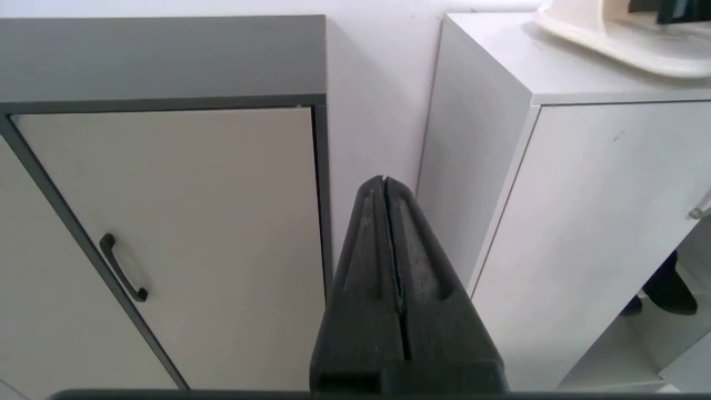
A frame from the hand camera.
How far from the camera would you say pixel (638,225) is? Approx. 0.406m.
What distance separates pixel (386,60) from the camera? Approx. 0.549m.
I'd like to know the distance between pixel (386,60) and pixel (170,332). Approx. 0.498m.
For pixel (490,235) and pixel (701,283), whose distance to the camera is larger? Pixel (701,283).
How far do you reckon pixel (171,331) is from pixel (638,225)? Approx. 0.597m.
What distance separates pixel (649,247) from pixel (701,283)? Approx. 0.365m.
